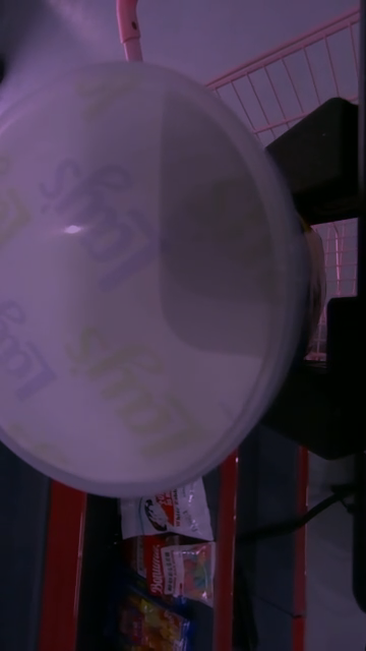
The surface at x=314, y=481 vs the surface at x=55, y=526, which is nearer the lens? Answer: The surface at x=55, y=526
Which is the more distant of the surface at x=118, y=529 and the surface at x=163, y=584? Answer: The surface at x=118, y=529
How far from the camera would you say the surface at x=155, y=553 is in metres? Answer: 0.730 meters
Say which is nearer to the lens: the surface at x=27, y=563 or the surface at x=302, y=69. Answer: The surface at x=27, y=563
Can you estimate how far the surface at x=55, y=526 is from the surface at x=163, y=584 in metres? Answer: 0.488 meters
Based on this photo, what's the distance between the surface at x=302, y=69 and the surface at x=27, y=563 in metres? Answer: 1.624 meters
